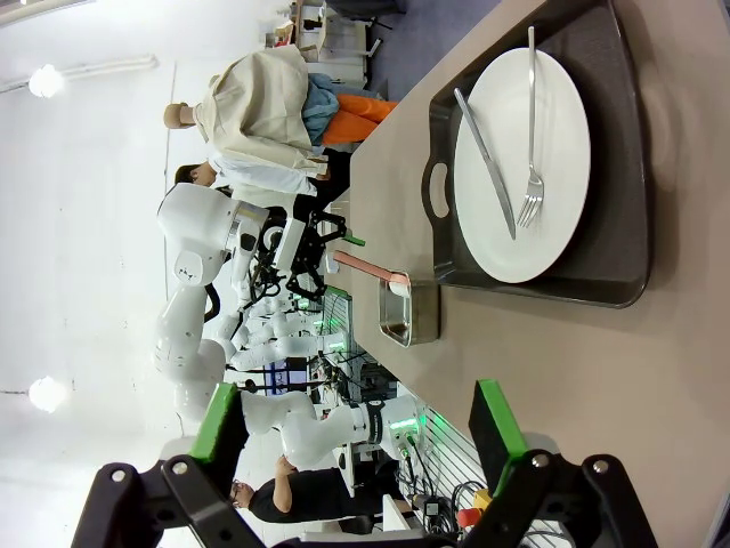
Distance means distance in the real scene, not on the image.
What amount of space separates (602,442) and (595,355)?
0.270 ft

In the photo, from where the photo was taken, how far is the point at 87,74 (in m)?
3.009

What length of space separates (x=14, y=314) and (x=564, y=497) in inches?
178.42

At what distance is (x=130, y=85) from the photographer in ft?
10.398

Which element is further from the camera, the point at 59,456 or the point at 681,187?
the point at 59,456

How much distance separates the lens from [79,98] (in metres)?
3.020

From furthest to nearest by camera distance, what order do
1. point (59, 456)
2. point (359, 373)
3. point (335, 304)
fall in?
1. point (59, 456)
2. point (335, 304)
3. point (359, 373)

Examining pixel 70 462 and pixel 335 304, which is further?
pixel 70 462

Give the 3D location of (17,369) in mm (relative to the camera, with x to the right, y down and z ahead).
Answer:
(-3481, 890, 2984)

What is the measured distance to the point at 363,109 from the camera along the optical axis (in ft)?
7.033

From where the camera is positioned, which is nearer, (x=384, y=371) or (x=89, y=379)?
(x=384, y=371)

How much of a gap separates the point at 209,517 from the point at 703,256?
0.316 m

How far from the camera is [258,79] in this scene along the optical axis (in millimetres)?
1834

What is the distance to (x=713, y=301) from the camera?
21.2cm

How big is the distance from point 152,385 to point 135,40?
11.041 ft

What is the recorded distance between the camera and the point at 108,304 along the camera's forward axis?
10.786ft

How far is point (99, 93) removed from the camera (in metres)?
3.083

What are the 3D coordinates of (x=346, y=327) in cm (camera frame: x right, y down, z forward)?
(-11.4, 26.7, 233.6)

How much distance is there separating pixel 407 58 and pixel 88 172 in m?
3.083

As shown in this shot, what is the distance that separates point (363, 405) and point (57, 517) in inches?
169.12

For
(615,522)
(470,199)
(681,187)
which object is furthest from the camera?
(470,199)

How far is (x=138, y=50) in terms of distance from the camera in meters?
3.142

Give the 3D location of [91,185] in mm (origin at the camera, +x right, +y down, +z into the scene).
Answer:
(-2538, -874, 3158)
